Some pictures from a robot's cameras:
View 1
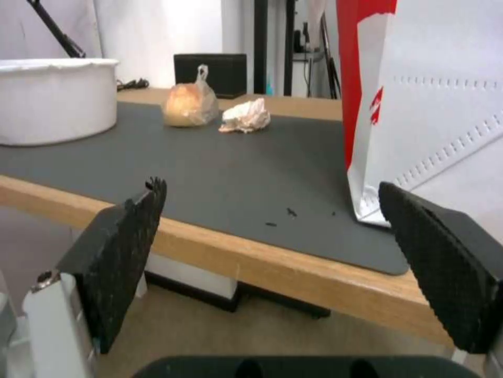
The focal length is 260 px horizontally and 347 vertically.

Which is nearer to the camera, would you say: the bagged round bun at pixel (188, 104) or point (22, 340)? point (22, 340)
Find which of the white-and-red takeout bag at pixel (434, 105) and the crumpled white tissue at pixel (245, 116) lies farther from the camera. the crumpled white tissue
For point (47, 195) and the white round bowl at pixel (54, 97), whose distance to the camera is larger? the white round bowl at pixel (54, 97)
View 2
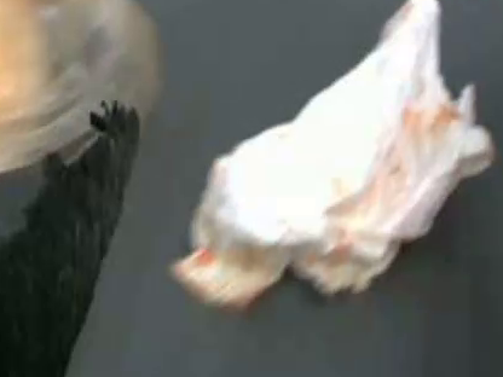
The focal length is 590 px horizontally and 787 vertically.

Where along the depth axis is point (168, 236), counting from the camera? 0.177 metres
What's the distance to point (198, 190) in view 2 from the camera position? 0.186 metres
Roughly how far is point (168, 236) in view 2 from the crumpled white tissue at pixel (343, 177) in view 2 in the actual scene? 0.054 metres
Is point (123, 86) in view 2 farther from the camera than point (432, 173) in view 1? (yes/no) no
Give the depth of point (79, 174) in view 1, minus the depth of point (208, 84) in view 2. 0.120 metres
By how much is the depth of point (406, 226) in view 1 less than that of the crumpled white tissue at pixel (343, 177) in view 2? 0.054 metres
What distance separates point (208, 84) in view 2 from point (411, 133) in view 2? 0.078 metres
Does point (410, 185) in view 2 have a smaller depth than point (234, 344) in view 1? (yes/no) yes
